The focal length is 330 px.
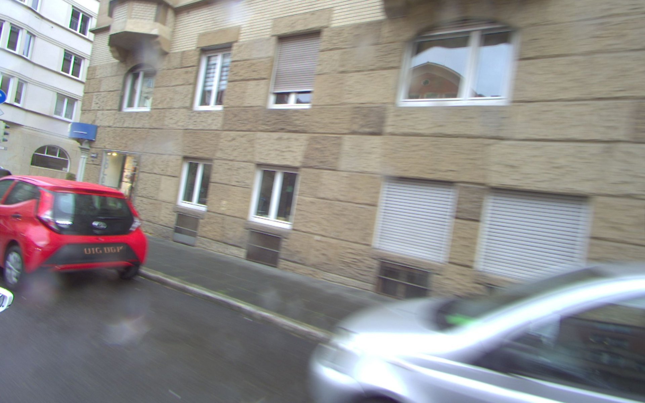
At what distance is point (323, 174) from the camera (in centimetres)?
727

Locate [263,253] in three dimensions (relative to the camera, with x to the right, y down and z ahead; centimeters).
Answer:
(-149, 101, 815)

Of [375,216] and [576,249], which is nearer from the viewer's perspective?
[576,249]

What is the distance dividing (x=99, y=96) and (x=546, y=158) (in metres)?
14.6

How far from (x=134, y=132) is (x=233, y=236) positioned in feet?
19.2

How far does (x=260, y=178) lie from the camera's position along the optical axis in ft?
27.7

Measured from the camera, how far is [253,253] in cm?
833

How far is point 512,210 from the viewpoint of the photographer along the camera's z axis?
5.50 metres

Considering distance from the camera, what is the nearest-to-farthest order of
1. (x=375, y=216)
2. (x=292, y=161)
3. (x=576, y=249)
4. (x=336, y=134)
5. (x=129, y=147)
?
(x=576, y=249) < (x=375, y=216) < (x=336, y=134) < (x=292, y=161) < (x=129, y=147)

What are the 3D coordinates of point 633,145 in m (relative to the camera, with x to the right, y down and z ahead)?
(4.39, -0.88, 4.71)

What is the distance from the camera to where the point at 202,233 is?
356 inches

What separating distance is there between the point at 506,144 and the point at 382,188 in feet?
7.38

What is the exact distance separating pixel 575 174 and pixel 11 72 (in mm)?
30969

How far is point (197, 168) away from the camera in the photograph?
10.4 m

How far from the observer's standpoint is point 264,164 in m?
8.18

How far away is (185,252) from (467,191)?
6.60 meters

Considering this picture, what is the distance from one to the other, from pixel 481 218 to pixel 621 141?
7.01ft

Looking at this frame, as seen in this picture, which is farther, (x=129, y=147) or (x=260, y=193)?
(x=129, y=147)

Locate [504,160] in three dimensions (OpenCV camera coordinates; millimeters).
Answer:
(2995, -802, 5489)

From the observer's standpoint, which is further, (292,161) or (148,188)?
(148,188)

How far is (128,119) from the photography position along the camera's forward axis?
451 inches

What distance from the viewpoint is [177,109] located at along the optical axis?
10.1 metres

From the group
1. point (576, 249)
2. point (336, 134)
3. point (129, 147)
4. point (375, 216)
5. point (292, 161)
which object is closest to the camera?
point (576, 249)
